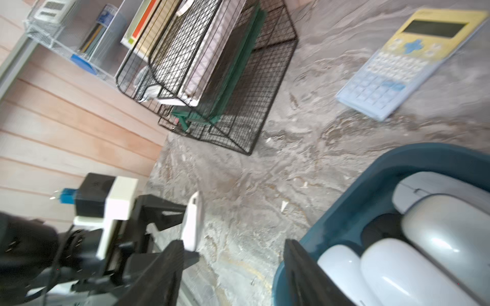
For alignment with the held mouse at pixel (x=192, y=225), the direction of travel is left.
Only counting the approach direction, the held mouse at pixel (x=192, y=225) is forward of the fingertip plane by 8.3 centimetres.
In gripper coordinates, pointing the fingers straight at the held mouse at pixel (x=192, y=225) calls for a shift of 5.2 centimetres to the left and 7.8 centimetres down.
